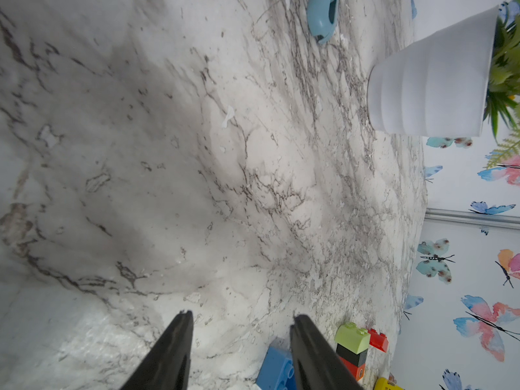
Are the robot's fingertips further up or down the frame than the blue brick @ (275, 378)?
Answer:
In the frame, the robot's fingertips appear further up.
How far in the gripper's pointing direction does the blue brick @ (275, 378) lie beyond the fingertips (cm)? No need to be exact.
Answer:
About 4 cm, forward only.
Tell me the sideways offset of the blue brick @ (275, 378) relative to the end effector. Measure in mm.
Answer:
31 mm to the right to line up with the blue brick @ (275, 378).
